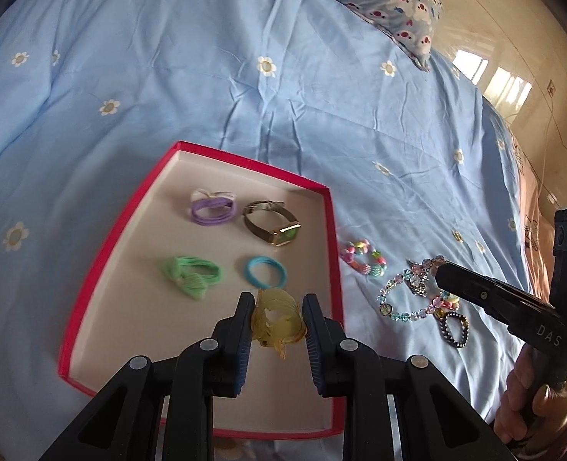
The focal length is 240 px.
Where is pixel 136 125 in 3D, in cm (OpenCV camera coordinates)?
(-25.5, -18.8, 32.8)

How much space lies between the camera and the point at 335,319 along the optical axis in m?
0.20

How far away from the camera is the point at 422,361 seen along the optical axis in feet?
0.21

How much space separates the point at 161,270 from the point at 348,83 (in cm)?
53.3

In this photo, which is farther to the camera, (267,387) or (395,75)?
(395,75)

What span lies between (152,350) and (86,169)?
26.8cm

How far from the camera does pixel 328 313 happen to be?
21.1cm

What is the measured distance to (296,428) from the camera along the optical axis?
0.452 ft

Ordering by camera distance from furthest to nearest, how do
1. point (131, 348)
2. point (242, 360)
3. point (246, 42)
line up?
point (246, 42)
point (131, 348)
point (242, 360)

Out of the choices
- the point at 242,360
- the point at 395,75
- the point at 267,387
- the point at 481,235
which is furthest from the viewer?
the point at 481,235

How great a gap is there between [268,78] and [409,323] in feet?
1.56

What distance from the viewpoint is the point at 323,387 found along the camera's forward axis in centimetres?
6.5

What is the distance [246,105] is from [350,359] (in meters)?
0.46

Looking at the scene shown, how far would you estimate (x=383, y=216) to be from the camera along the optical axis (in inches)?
14.25

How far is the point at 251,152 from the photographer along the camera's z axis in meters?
0.39

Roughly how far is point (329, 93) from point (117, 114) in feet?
1.45

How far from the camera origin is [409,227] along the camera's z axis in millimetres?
364

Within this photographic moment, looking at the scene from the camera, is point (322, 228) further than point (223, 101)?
No

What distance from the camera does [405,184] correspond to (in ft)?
1.53

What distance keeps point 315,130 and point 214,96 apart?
215mm

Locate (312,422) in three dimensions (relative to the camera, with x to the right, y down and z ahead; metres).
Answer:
(0.025, 0.154, 0.144)

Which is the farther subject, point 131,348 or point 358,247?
point 358,247

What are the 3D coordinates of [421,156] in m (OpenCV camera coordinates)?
(0.362, -0.197, 0.525)
